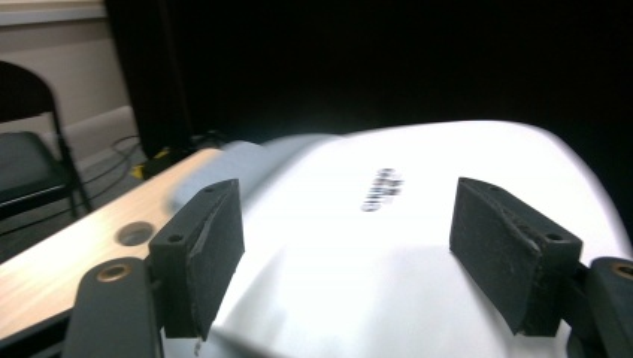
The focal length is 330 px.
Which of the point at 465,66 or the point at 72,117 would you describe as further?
the point at 72,117

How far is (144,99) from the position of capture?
4.358 ft

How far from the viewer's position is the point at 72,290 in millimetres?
382

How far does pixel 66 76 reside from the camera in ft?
4.55

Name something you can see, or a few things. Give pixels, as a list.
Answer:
- lid (388, 246)

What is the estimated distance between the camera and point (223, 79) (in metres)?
1.31

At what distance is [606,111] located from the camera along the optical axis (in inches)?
33.43

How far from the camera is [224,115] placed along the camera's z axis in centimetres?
140.9

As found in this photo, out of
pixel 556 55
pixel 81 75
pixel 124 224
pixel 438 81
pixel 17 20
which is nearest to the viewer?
pixel 124 224

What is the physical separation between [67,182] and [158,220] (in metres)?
0.65

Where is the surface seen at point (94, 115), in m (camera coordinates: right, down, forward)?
(-1.083, -0.311, 1.569)

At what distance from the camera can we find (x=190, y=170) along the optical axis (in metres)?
0.60

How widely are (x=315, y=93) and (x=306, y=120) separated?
118mm

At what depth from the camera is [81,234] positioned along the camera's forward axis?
17.73 inches

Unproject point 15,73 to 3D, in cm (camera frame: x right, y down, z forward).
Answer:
(-66.6, -23.4, 71.3)

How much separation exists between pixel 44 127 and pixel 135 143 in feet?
1.86
